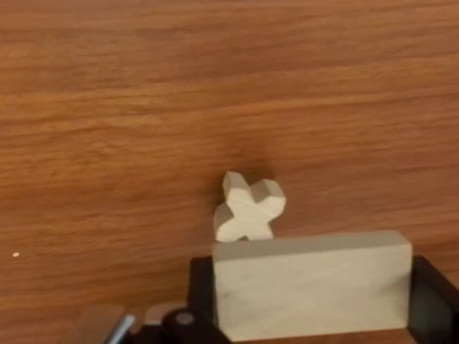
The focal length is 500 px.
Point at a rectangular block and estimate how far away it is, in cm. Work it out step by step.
Pixel: (314, 287)
Opposite edges: (310, 237), (318, 334)
Size in the image = √((318 − 310)² + (334 − 237)²) = 97 px
Physical size ≈ 2.9 cm
Distance = focal length × physical size ÷ size in the image = 500 × 2.9 ÷ 97 = 14.9 cm
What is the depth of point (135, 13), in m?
0.193
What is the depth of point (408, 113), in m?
0.213
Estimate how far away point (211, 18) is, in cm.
19.5
